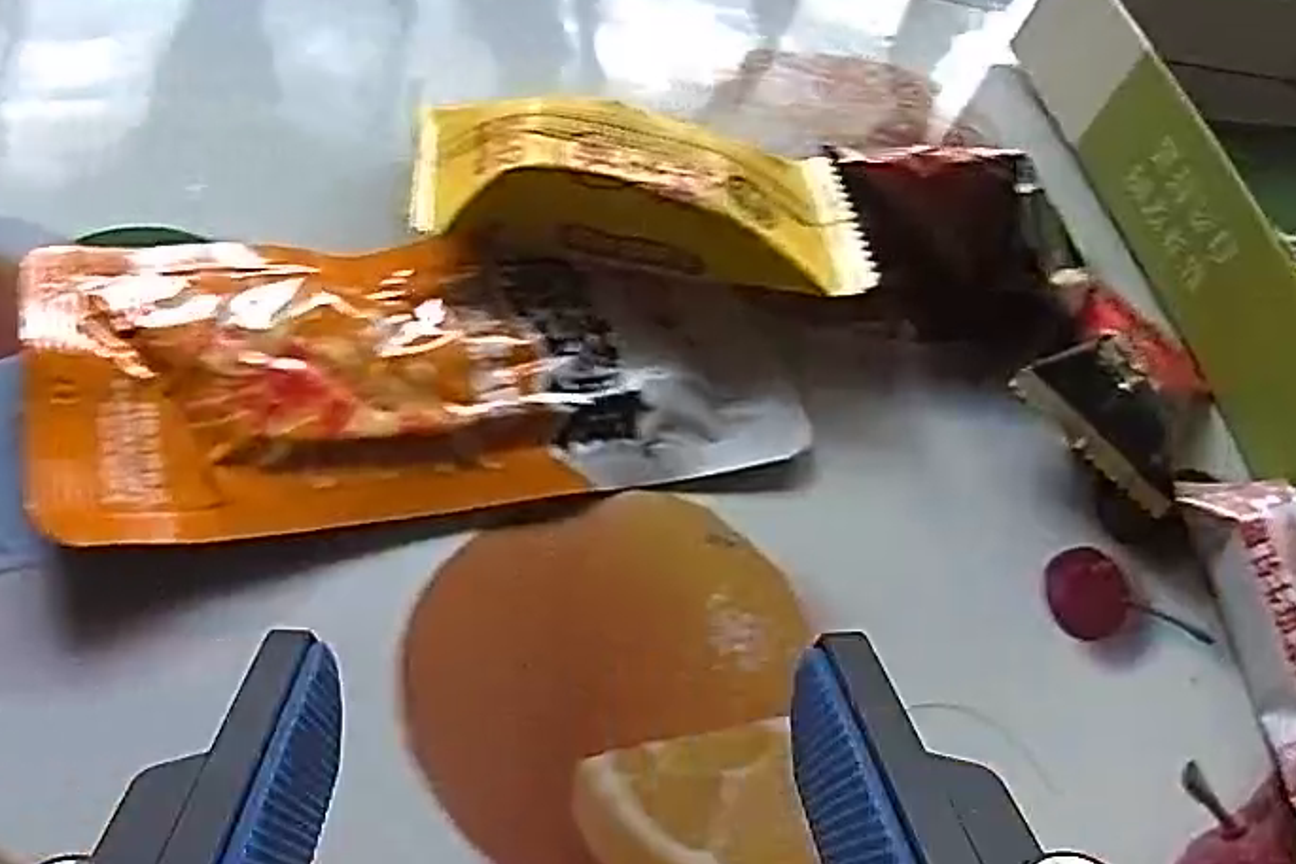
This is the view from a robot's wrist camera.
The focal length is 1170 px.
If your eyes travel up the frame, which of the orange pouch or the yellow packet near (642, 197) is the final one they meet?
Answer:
the yellow packet
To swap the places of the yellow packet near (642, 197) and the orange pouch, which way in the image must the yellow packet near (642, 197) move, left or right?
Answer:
left
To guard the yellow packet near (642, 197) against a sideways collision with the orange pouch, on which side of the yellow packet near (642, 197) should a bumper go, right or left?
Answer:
left
